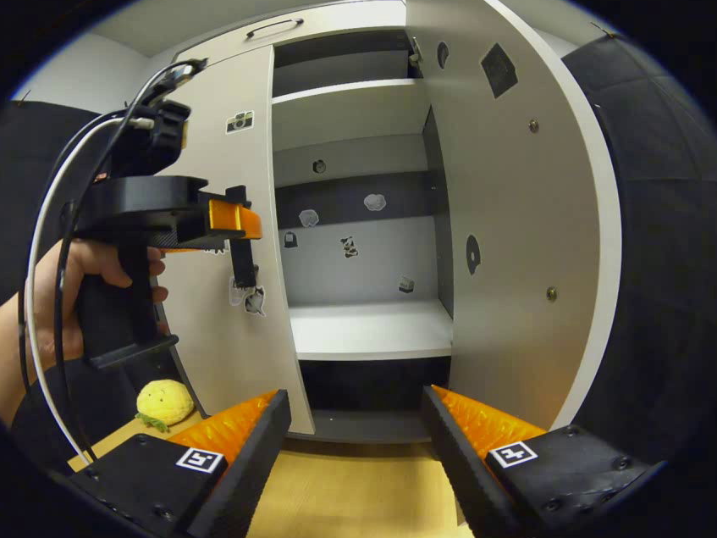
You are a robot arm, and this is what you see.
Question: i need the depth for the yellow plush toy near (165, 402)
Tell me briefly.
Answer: That's 0.458 meters.

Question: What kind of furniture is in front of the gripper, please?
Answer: An open cabinet with shelves

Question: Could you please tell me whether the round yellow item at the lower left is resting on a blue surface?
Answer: No, the surface under the round yellow item is a light wood colour, not blue.

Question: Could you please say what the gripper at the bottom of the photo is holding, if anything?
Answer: Nothing, its jaws are empty

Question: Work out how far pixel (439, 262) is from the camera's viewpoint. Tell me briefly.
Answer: It's 0.556 meters away.

